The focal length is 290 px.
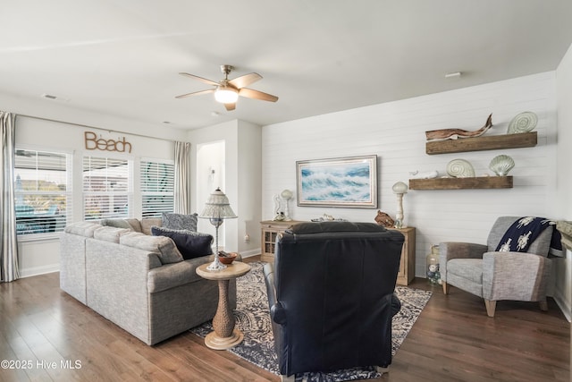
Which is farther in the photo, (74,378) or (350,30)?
(350,30)

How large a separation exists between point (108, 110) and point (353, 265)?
513 cm

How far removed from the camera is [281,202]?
576cm

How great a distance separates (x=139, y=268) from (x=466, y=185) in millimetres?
3855

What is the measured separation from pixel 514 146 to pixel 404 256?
6.18 feet

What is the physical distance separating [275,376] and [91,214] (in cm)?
477

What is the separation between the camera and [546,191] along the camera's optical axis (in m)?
3.46

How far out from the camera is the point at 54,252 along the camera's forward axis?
475cm

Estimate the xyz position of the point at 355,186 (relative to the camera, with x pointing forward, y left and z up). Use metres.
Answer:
(4.88, -1.17, 0.08)

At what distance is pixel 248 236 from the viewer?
226 inches

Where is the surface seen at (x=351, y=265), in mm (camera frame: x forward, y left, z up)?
(1758, -401, -452)

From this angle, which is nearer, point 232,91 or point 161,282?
point 161,282

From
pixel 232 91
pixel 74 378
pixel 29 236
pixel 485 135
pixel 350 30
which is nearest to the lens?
pixel 74 378

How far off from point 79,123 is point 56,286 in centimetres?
271

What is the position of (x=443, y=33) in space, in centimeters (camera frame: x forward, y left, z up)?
(261, -143, 142)

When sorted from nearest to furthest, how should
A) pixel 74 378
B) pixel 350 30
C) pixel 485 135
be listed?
pixel 74 378, pixel 350 30, pixel 485 135

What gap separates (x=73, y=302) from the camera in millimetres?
3359

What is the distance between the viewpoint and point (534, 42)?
2766 mm

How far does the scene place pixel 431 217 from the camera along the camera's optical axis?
4.21 meters

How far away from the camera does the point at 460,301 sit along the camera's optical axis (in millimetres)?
3355

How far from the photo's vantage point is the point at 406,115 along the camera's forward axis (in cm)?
442

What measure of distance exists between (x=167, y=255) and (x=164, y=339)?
2.30 ft

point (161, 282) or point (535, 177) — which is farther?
point (535, 177)
